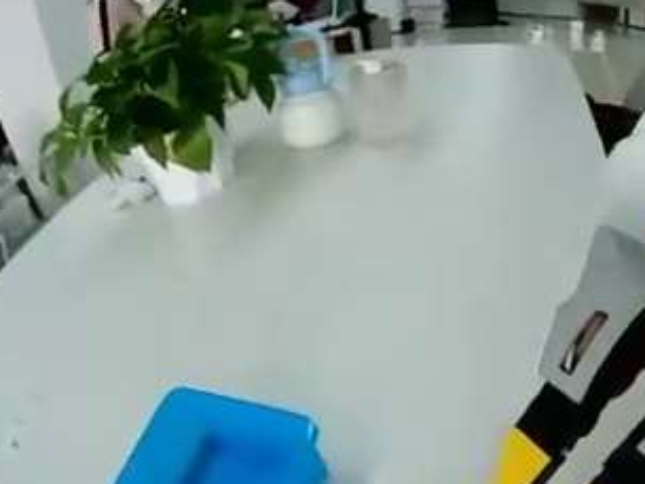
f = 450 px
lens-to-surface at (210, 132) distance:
61 centimeters
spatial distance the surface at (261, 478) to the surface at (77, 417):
24 centimeters
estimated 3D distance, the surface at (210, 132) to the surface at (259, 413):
45 centimeters
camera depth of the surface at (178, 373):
39 centimeters
